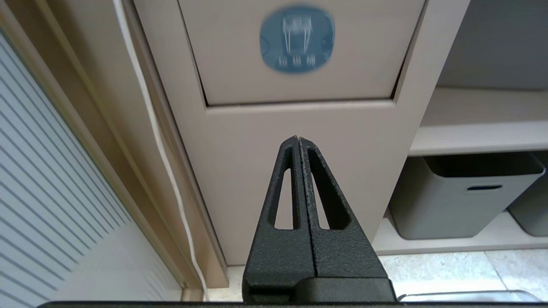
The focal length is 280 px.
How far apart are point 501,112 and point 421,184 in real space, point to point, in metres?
0.222 m
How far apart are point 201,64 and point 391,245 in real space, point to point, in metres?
0.730 m
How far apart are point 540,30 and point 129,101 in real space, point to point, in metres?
0.750 m
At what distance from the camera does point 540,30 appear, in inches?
21.1 in
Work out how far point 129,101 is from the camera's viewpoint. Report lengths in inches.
14.2 in
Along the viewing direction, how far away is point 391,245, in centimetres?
81.3 cm
